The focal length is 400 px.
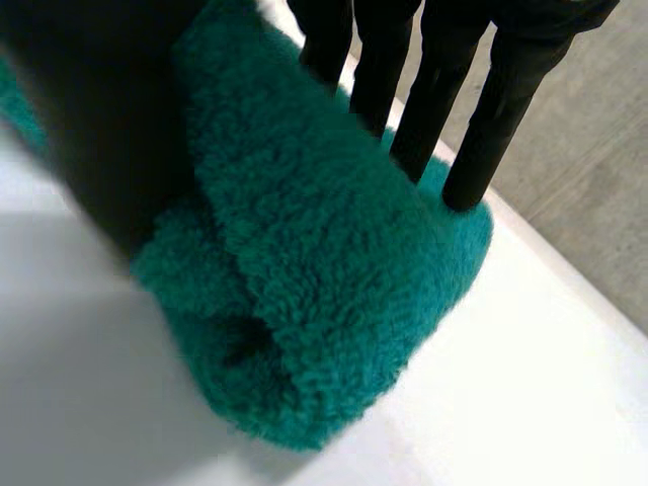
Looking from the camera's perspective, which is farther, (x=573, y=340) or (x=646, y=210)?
(x=646, y=210)

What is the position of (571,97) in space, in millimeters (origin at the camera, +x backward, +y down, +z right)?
(-562, -202, 357)

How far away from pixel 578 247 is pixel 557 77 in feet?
0.814

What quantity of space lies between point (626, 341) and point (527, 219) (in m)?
0.244

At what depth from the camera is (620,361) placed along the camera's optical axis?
32.0 centimetres

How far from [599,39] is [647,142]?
15.7cm

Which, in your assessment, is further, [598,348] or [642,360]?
[642,360]

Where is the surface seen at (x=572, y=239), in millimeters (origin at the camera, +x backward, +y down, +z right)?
(-558, -1, 355)

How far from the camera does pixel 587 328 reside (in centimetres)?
33.6

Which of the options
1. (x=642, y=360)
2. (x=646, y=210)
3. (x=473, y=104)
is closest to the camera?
(x=642, y=360)

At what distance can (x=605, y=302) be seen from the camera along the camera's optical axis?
0.505 m

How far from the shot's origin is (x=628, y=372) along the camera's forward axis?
31.2cm

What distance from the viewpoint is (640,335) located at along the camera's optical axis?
1.536 ft

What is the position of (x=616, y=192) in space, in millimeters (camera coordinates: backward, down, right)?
(-526, -63, 394)

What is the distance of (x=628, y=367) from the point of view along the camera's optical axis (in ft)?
1.067

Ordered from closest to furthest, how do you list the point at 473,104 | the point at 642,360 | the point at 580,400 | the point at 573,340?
the point at 580,400, the point at 573,340, the point at 642,360, the point at 473,104

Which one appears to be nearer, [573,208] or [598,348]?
[598,348]

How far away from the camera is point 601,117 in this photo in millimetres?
538

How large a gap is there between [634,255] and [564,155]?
16.2cm

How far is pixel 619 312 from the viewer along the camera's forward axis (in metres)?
0.506

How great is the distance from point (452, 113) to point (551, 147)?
0.170m

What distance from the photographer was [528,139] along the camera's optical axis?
600mm

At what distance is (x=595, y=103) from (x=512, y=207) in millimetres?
174
